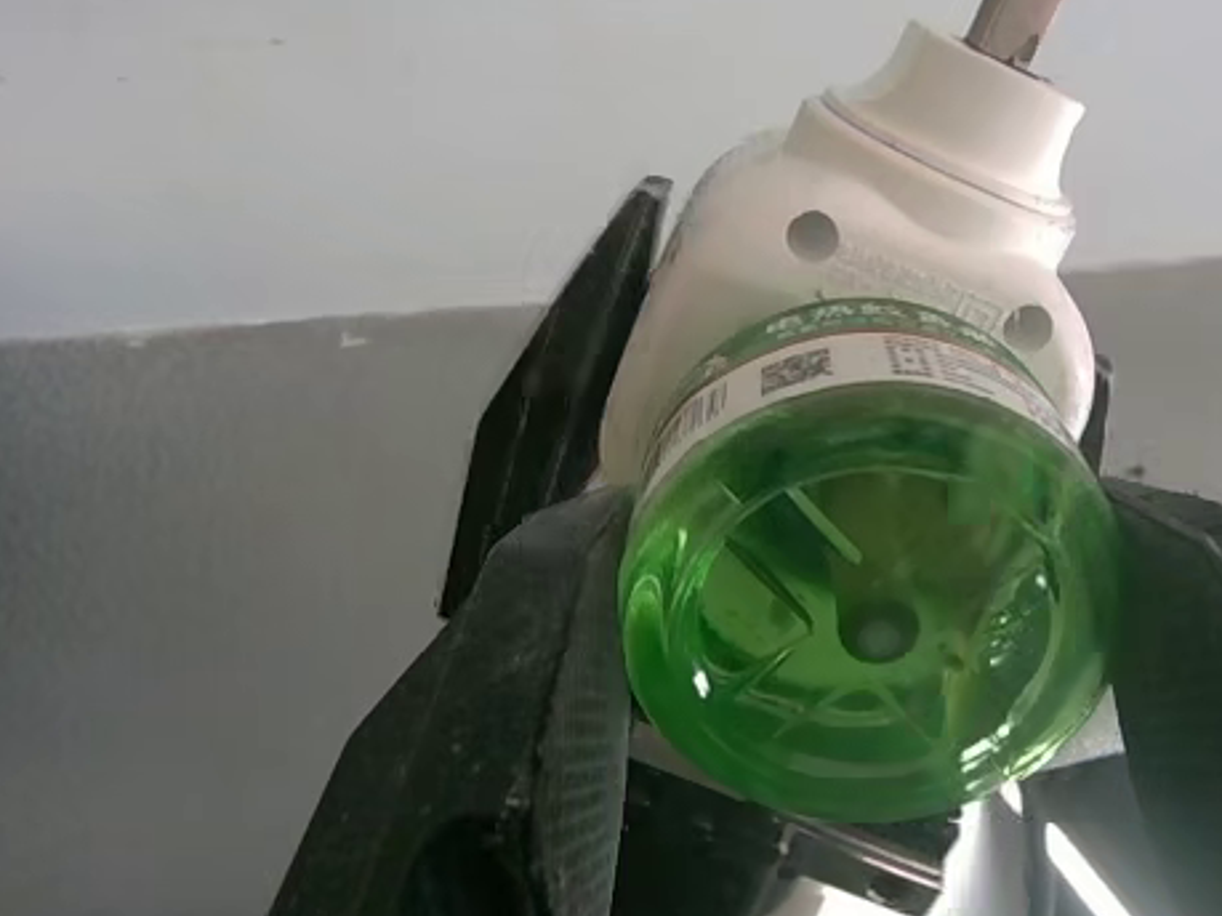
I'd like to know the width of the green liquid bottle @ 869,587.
0.04 meters

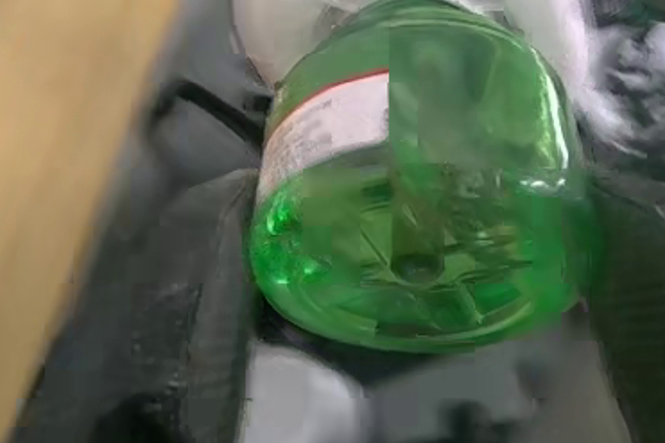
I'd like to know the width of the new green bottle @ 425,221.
0.04 meters

